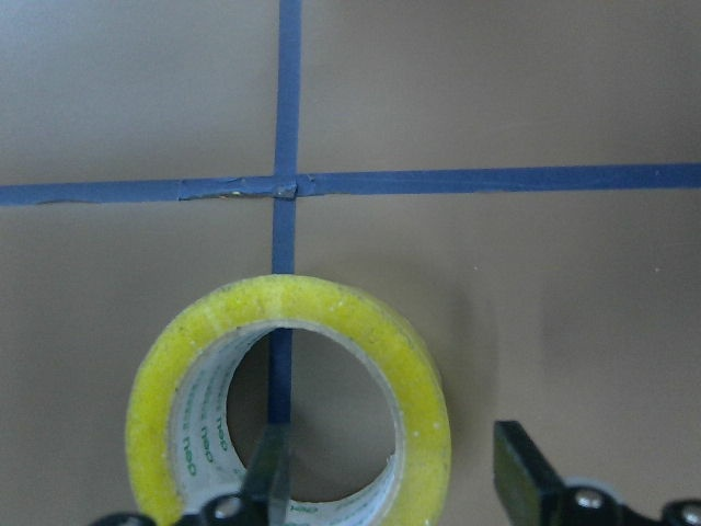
spatial distance the surface at (252, 319) to the surface at (388, 61) ... 13 cm.
the surface at (420, 387) / the surface at (467, 410) distance ... 6 cm.
the surface at (388, 61) distance from lens ... 22 cm.
